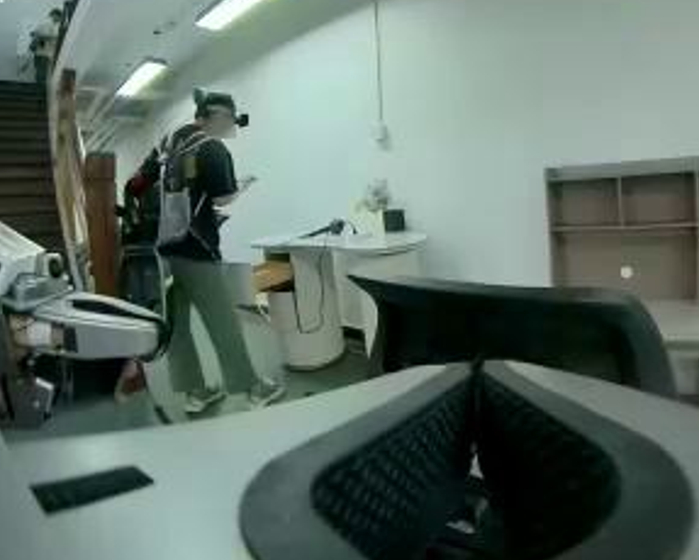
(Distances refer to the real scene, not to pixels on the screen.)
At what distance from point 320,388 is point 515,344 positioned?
1.99m

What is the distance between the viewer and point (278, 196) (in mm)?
2973

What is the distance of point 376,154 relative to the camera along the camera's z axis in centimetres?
220.9

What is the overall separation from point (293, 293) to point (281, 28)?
84.99 inches

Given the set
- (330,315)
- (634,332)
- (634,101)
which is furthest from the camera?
(330,315)

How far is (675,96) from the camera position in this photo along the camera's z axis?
985 mm

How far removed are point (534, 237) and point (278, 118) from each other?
2.21m

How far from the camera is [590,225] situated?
1372 mm

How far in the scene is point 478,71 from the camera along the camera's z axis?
160.7 centimetres

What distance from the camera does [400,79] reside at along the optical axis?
6.430 feet

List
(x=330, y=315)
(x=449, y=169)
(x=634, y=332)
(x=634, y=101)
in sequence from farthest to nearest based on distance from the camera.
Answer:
1. (x=330, y=315)
2. (x=449, y=169)
3. (x=634, y=101)
4. (x=634, y=332)

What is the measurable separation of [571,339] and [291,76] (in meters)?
2.96

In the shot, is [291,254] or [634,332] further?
[291,254]

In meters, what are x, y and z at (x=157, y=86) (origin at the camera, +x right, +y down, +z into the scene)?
(-2.721, -2.379, 4.520)

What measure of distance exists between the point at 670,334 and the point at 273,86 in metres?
3.12

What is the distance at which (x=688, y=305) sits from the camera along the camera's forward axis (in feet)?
3.63

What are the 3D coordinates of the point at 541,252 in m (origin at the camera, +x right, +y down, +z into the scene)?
(0.913, -0.107, 1.610)

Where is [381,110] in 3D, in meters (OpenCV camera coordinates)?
(0.155, -1.027, 2.112)

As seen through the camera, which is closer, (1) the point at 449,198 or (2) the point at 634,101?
(2) the point at 634,101

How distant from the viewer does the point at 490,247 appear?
180.0 cm

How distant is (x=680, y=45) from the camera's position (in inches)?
35.35

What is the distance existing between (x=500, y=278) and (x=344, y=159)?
129.6 cm

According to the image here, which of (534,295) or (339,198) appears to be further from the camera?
(339,198)
